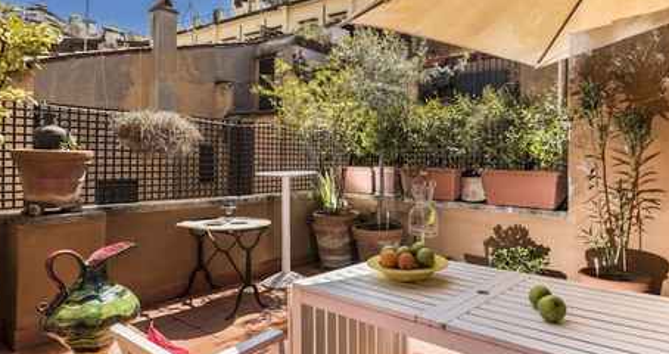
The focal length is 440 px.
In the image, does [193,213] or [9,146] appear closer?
[9,146]

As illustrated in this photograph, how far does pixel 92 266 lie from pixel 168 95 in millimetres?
8364

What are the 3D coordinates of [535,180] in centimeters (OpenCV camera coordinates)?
(191, 3, 389)

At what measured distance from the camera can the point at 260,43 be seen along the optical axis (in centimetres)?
1207

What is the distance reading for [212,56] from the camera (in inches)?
453

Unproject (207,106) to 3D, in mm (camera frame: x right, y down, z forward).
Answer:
(-3049, -1710, 11393)

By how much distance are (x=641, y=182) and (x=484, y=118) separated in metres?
1.63

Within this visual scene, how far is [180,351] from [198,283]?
10.9 feet

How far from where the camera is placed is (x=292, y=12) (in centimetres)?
1648

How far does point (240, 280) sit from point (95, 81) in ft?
23.6

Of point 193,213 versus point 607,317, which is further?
point 193,213

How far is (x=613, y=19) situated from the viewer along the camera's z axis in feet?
7.86

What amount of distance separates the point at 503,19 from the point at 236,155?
3.63m

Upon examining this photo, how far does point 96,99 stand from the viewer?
999cm

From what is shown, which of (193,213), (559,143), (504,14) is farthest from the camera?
(193,213)

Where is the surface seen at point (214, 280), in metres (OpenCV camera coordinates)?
(-1.17, 1.05, 4.57)

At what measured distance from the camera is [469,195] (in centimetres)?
456

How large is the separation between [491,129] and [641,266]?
6.20 ft

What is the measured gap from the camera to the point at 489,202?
4293 millimetres

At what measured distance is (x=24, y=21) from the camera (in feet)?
9.74

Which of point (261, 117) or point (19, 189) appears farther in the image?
point (261, 117)

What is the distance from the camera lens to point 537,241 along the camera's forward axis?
3.93 metres

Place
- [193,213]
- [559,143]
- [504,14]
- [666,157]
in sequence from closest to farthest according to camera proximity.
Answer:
[504,14] < [666,157] < [559,143] < [193,213]
